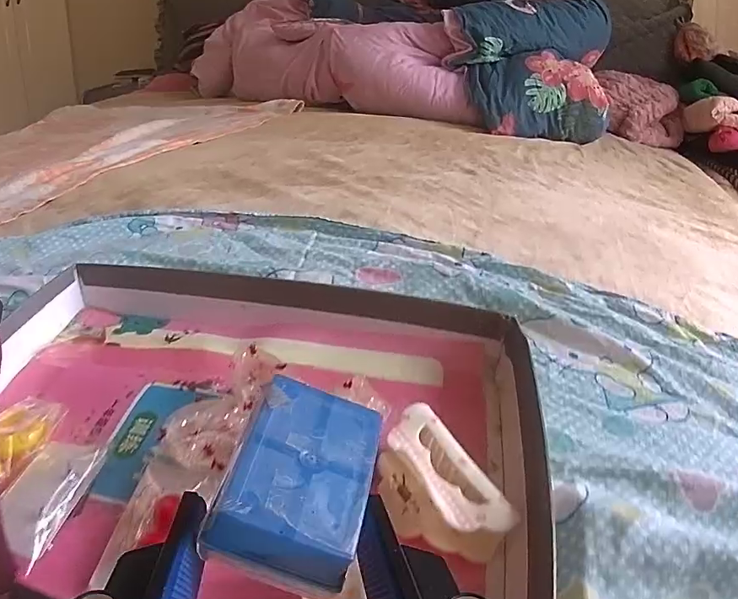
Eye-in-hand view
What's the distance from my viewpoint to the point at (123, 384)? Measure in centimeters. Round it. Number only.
27
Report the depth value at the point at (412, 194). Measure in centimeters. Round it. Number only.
60
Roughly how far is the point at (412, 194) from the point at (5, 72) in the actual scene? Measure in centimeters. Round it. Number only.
247
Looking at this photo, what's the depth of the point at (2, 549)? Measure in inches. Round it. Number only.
5
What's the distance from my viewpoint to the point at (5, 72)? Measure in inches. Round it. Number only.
76
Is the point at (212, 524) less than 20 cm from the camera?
Yep
